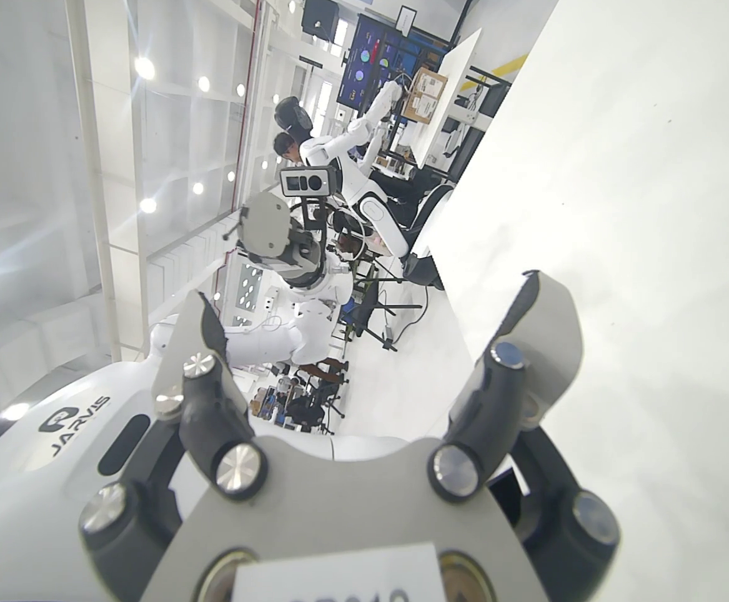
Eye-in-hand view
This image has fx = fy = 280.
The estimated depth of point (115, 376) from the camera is 407 millimeters.
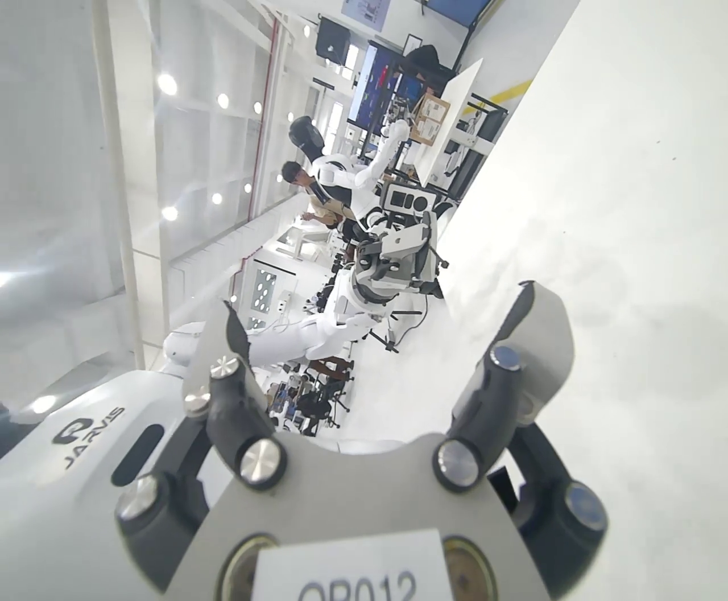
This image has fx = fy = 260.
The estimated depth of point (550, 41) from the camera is 1706 millimeters.
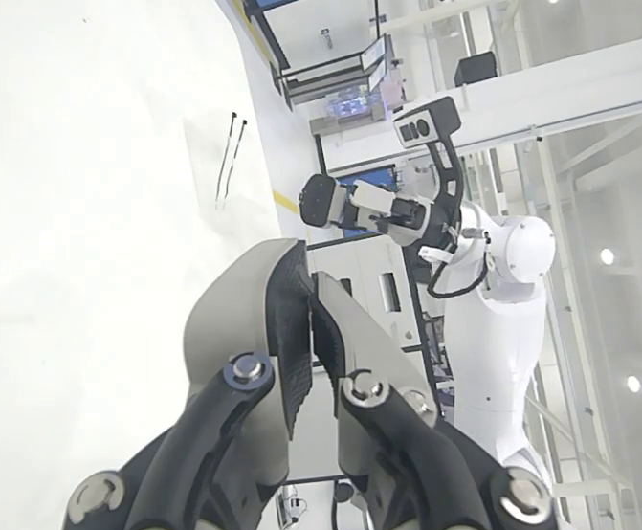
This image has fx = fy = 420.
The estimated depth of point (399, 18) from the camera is 3693 millimeters.
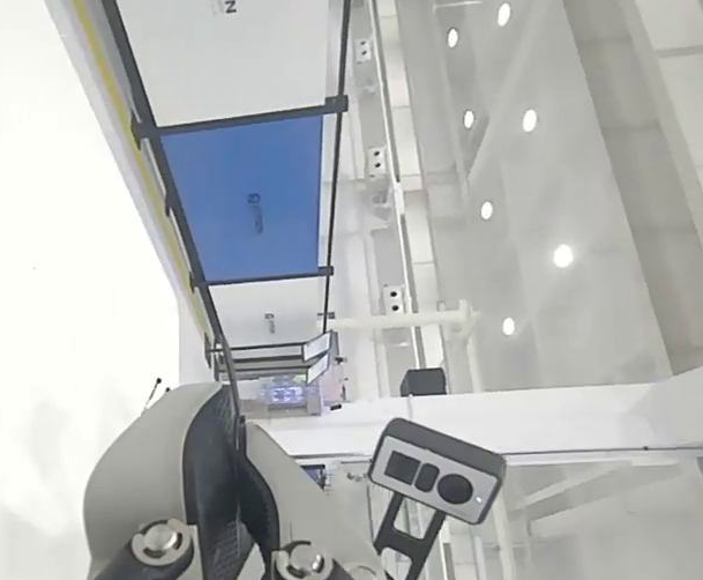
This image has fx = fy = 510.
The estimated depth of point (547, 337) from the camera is 4275 millimeters.
